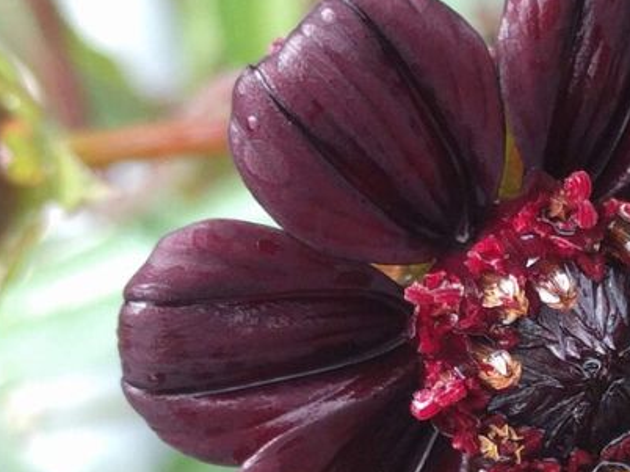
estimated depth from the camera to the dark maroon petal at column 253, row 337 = 11 centimetres.
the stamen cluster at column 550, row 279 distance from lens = 12 centimetres.
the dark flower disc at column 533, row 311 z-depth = 12 centimetres.
